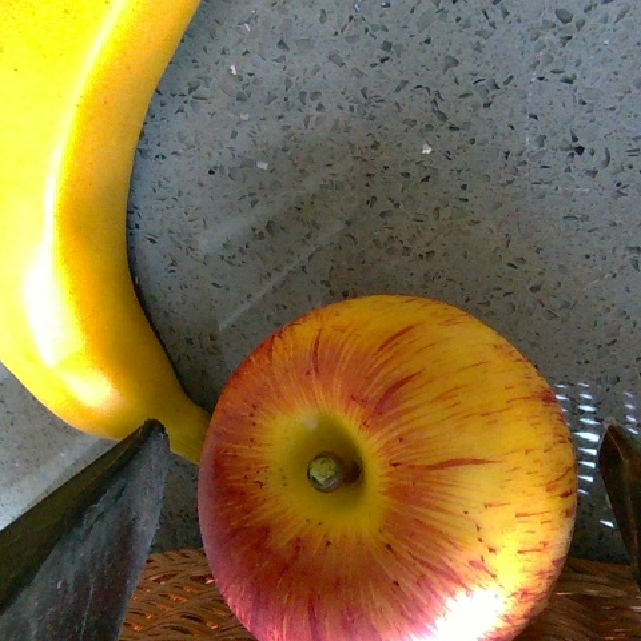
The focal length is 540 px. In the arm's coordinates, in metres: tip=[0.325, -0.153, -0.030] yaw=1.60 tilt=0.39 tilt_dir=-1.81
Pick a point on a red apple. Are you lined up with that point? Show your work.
Red apple: at (389, 486)
Where the gripper would land: (377, 440)
Offset right in the picture ≈ 0.007 m
Offset up in the picture ≈ 0.004 m
Picture right, in the arm's axes = (cos(yaw), sin(yaw)) = (cos(1.60), sin(1.60)) = (-0.029, 1.000)
Picture up, in the arm's axes = (-sin(yaw), cos(yaw)) = (-1.000, -0.029)
Move = offset right · picture right + offset up · picture up = 0.007 · (-0.029, 1.000) + 0.004 · (-1.000, -0.029) = (-0.004, 0.007) m
New position = tip + move = (0.325, -0.153) + (-0.004, 0.007) = (0.321, -0.146) m
Length of the move = √((-0.004)² + 0.007²) = 0.008 m
Lined up (within 0.02 m)? 0.008 < 0.02, so yes
